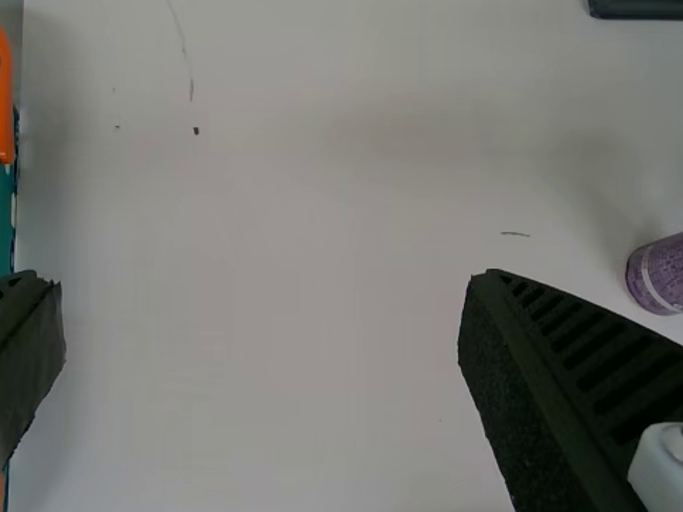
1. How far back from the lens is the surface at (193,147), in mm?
403 millimetres
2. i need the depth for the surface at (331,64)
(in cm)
44.1 centimetres
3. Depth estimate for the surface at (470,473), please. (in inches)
15.3 inches
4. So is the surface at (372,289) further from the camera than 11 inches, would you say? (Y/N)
Y
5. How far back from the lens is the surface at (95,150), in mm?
389 millimetres
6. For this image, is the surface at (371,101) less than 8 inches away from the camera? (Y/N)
N
